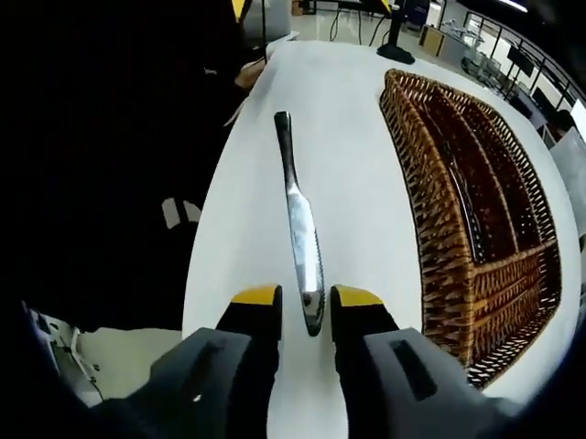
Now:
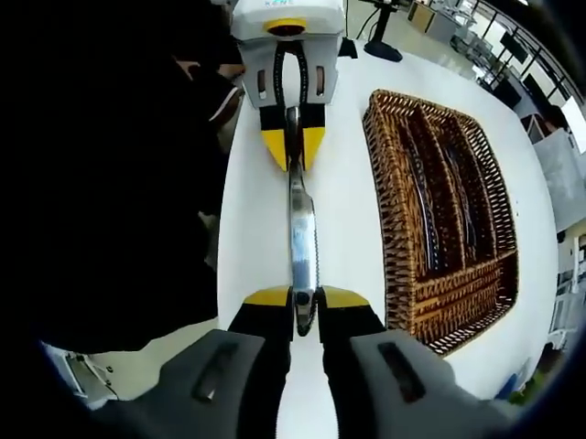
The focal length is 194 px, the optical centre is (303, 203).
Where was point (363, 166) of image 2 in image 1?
[382, 142]
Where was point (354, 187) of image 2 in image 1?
[375, 162]
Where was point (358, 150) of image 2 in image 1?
[375, 127]
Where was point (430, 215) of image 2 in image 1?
[466, 196]
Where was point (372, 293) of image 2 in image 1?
[404, 295]
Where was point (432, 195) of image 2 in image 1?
[465, 174]
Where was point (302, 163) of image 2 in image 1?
moved
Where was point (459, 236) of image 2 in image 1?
[505, 213]
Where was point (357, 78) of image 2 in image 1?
[371, 72]
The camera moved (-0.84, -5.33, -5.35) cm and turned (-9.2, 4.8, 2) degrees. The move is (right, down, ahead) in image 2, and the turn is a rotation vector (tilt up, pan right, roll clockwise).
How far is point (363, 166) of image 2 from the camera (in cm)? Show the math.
Same point in image 1: (382, 142)
Lens distortion: too large to triangulate
Depth by eye ≈ 24.1 cm
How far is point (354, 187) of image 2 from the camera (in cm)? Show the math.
Same point in image 1: (375, 162)
Lens distortion: small
With the camera's turn undone = (375, 162) rotated by (9.2, -4.8, -2) degrees = (358, 127)
Shift in y = 127 − 187 = -60 px
Pixels from centre = 127 − 203 = -76 px
Depth = (focal length × move down − pixels from centre × move ahead) ÷ shift = (194 × (-5.33) − (-76) × (-5.35)) ÷ (-60) = (-1034.02 − 406.6) ÷ (-60) = -1440.62 ÷ (-60) = 24.0 cm
